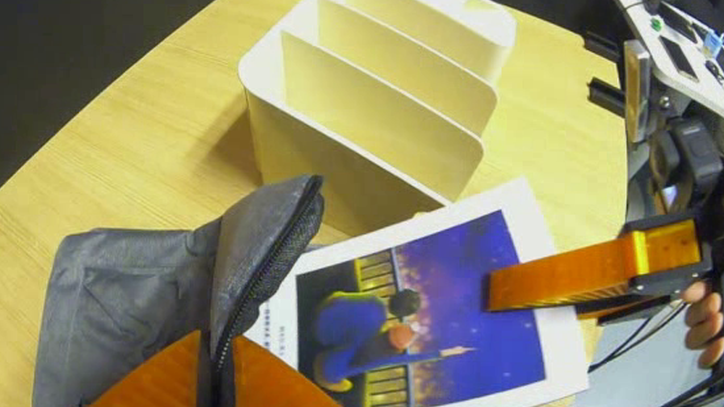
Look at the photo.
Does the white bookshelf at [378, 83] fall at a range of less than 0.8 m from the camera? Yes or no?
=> yes
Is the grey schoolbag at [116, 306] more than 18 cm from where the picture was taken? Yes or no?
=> yes
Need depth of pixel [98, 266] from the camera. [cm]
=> I'd say 36.9 cm.
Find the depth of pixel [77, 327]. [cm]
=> 33.2 cm.
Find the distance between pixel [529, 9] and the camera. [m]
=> I'd estimate 1.296 m.
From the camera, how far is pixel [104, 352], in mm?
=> Approximately 329 mm.
